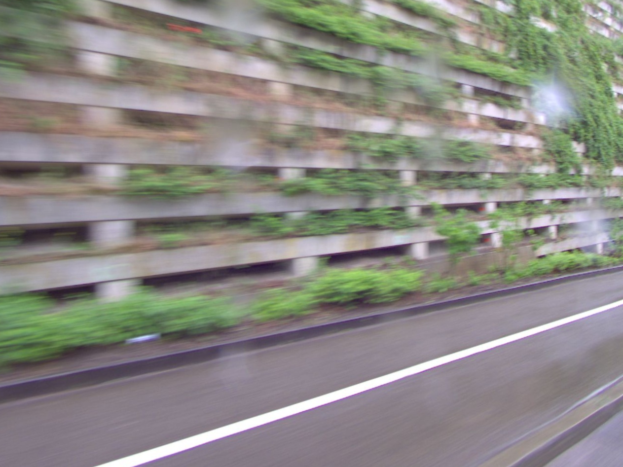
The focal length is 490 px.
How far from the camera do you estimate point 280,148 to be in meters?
6.66

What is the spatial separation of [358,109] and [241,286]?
3290mm

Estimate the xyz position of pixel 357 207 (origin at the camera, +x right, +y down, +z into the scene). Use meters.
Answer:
(0.73, -0.38, 7.60)

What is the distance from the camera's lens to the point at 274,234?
251 inches

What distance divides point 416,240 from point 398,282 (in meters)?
1.88

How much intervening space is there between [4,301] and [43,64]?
7.29ft

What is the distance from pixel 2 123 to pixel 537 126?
10.6 m

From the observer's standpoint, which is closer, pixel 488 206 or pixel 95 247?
pixel 95 247

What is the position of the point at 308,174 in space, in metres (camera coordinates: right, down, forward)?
(-0.05, -0.85, 7.26)

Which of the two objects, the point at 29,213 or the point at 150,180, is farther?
the point at 150,180

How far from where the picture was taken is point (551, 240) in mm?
10549

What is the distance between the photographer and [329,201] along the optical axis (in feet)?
23.2

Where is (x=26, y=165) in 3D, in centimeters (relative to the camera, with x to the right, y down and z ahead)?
(-282, -66, 512)

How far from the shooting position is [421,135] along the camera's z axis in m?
8.41

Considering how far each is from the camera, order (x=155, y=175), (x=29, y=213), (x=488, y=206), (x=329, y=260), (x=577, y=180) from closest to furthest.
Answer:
(x=29, y=213), (x=155, y=175), (x=329, y=260), (x=488, y=206), (x=577, y=180)

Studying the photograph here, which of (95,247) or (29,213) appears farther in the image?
(95,247)

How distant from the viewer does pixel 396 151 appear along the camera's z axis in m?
7.90

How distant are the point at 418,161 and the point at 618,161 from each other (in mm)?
8826

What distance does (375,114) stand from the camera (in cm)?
785

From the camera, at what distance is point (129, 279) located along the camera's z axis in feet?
17.5

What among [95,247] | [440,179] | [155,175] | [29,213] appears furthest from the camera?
[440,179]

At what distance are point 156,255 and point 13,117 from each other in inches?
72.6

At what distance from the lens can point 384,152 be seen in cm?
769
